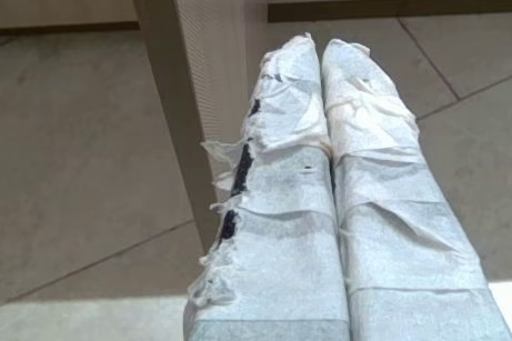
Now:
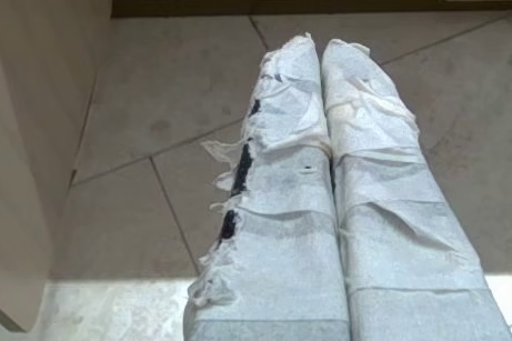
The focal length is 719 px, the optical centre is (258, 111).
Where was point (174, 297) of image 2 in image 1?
hidden
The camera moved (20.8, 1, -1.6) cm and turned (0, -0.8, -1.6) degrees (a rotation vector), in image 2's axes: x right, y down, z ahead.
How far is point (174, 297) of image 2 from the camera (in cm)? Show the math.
In image 1: hidden, so can't triangulate
Depth by eye ≈ 74.3 cm
